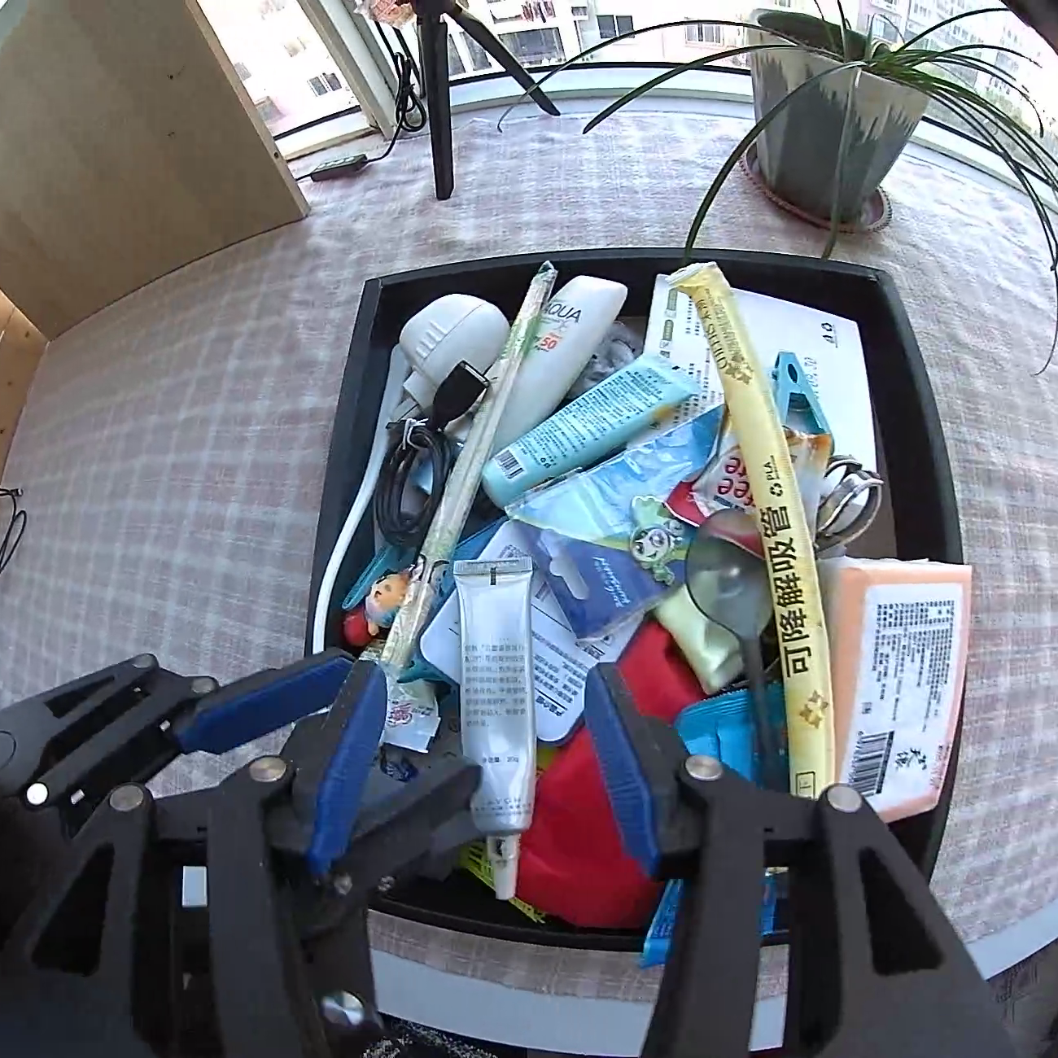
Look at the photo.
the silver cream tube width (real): 25 millimetres
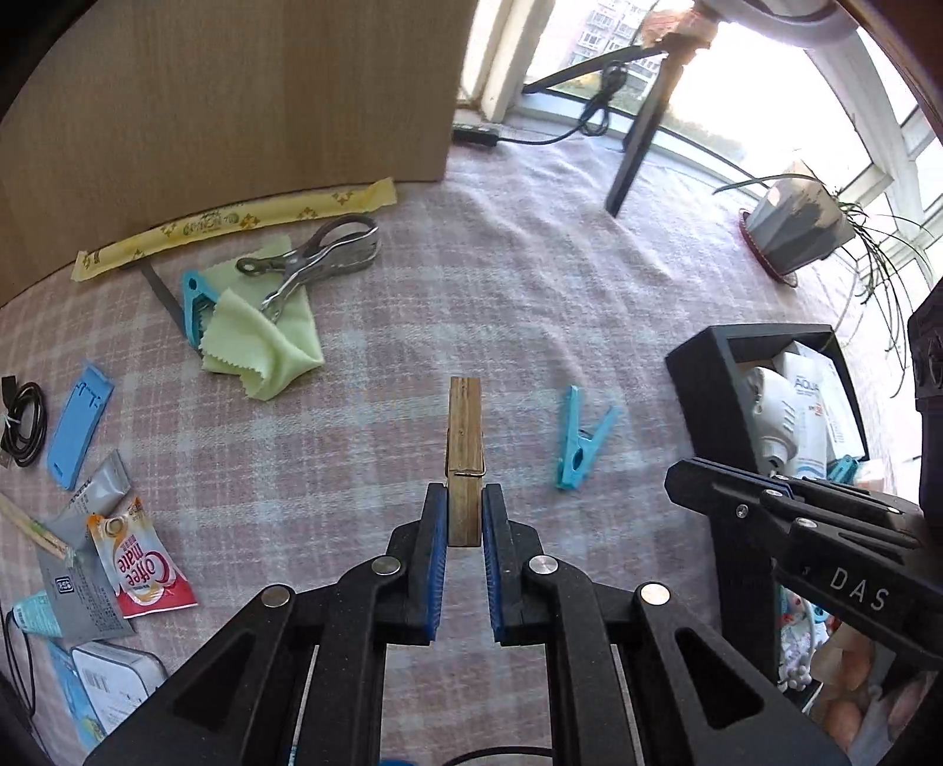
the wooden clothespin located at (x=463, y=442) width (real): 13 millimetres
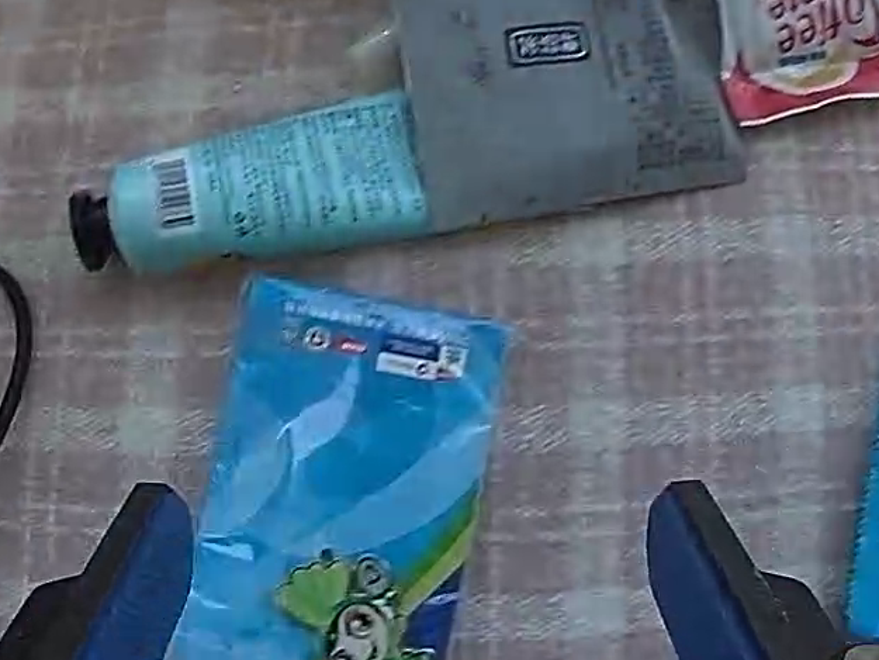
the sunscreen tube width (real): 29 millimetres
